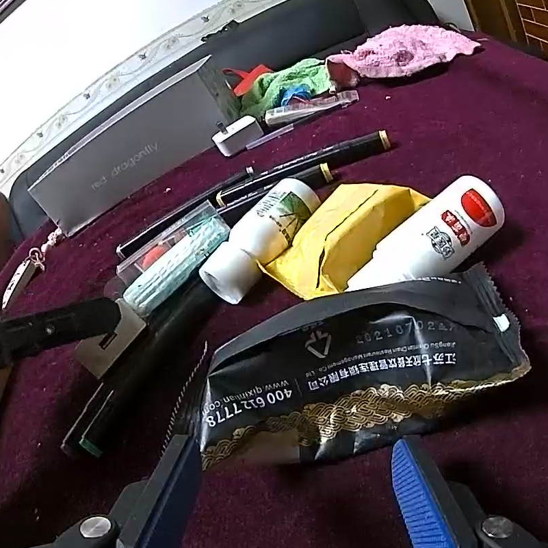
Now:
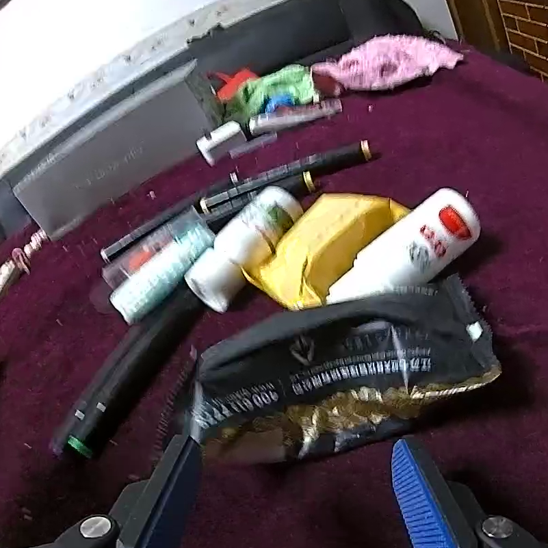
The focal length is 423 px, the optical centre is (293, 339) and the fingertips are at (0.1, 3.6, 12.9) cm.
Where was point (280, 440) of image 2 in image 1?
[295, 441]
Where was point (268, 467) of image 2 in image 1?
[282, 468]
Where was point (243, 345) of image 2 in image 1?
[257, 339]
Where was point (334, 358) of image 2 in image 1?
[352, 353]
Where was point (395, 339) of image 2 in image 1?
[417, 332]
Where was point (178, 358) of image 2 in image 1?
[192, 355]
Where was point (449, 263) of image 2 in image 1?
[472, 252]
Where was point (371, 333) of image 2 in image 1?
[391, 326]
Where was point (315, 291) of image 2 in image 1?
[333, 283]
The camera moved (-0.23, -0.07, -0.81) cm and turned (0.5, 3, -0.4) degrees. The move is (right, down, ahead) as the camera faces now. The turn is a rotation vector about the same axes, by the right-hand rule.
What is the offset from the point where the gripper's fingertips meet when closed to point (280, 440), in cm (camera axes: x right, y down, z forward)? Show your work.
In image 1: (295, 441)
Lens distortion: small
Without the rotation = (295, 441) rotated by (-0.5, -3, 0.4) degrees = (272, 445)
Parallax in x = 272 - 280 = -8 px, too small to triangulate
Depth by eye: about 15.6 cm
Right of the camera = (x - centre x) * depth / focal length = (280 - 293) * 15.6 / 423 = -0.5 cm
Down from the camera = (y - centre y) * depth / focal length = (440 - 339) * 15.6 / 423 = 3.7 cm
Offset = (right, down, depth) - fingertips = (-0.5, 3.7, 15.6) - (0.1, 3.6, 12.9) = (-0.6, 0.1, 2.7) cm
Between the fingers? no
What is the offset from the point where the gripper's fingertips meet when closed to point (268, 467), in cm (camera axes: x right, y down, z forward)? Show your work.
In image 1: (282, 468)
Lens distortion: small
Without the rotation = (282, 468) rotated by (-0.5, -3, 0.4) degrees = (259, 472)
Parallax in x = 259 - 268 = -9 px, too small to triangulate
Depth by eye: about 16.7 cm
Right of the camera = (x - centre x) * depth / focal length = (268 - 293) * 16.7 / 423 = -1.0 cm
Down from the camera = (y - centre y) * depth / focal length = (467 - 339) * 16.7 / 423 = 5.1 cm
Offset = (right, down, depth) - fingertips = (-1.0, 5.1, 16.7) - (0.1, 3.6, 12.9) = (-1.1, 1.5, 3.8) cm
Between the fingers? no
